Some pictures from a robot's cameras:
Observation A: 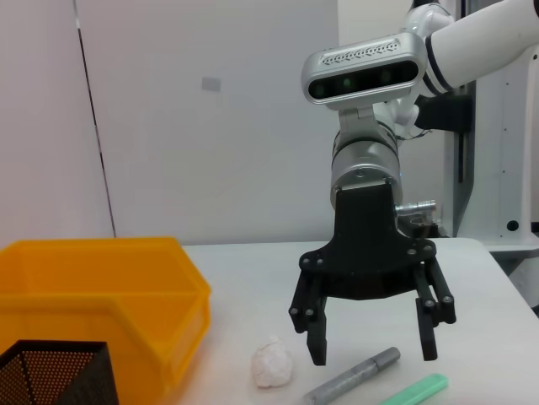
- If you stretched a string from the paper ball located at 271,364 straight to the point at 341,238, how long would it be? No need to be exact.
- 16 centimeters
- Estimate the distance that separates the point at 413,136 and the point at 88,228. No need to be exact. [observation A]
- 152 centimeters
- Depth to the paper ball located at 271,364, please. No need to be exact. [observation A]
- 47 centimeters
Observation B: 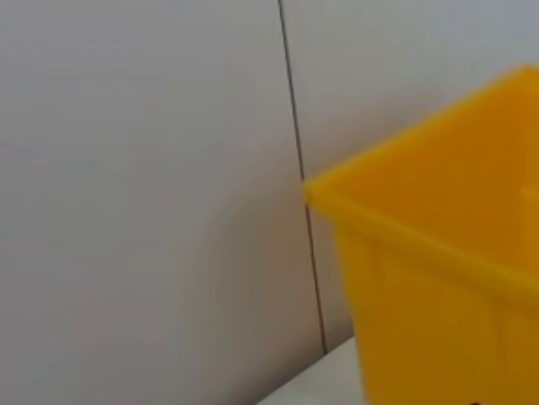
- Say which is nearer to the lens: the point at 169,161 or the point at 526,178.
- the point at 169,161
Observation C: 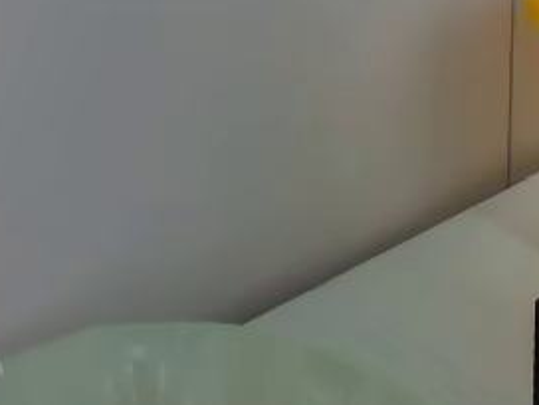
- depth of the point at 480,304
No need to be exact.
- 52 centimeters
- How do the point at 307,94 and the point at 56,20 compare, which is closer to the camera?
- the point at 56,20
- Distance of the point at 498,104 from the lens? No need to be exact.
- 57 centimeters
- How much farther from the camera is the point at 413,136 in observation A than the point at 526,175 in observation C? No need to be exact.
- 143 centimeters
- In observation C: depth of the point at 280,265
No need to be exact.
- 53 centimeters
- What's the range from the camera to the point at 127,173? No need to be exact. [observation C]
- 46 centimeters
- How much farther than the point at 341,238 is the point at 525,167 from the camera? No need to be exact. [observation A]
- 158 centimeters
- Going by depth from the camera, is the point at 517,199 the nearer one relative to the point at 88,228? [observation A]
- no
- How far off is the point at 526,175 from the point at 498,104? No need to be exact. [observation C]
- 5 centimeters
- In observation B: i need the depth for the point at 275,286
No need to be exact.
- 53 centimeters
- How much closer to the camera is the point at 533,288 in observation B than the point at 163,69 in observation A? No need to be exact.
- 44 centimeters
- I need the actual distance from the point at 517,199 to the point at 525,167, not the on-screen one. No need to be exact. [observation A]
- 13 centimeters
